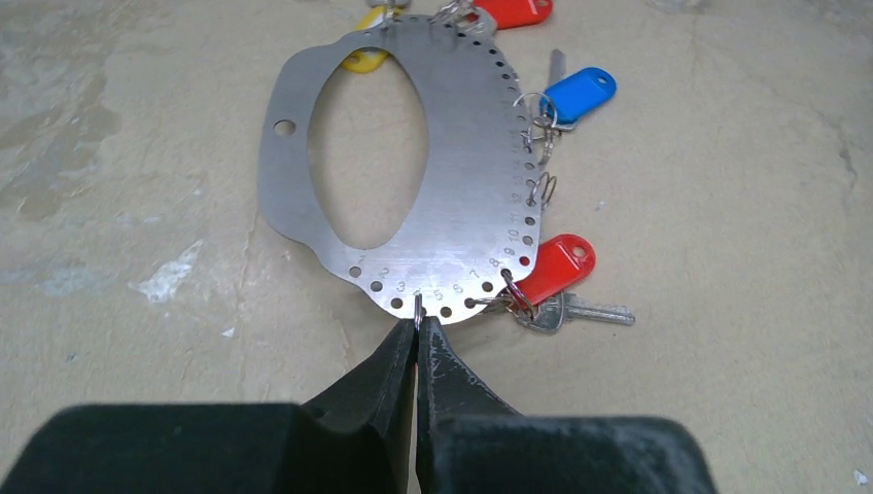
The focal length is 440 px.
1. With scissors working down from the picture's top, which of the red plastic key tag at pixel (x=565, y=254) or the blue tag at pixel (x=583, y=92) do they reach first?
the blue tag
2. Suppose a camera move to centre the blue tag at pixel (x=583, y=92) is too large. Which side of centre will the blue tag at pixel (x=583, y=92) end up on, left or right?
left
